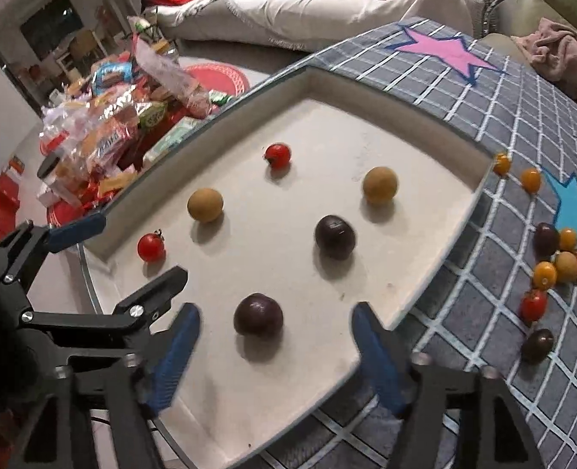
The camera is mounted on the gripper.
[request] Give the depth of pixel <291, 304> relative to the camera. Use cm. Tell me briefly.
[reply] It's 15.9 cm away.
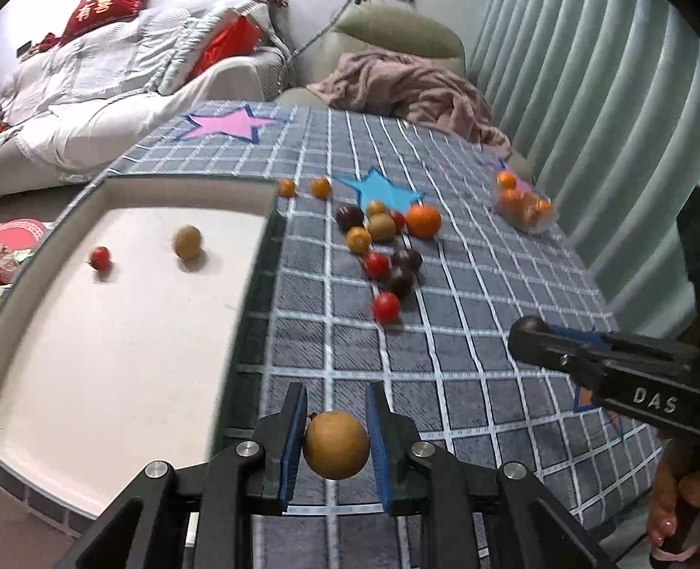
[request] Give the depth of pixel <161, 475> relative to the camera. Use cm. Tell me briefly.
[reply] It's 5.4 cm away.
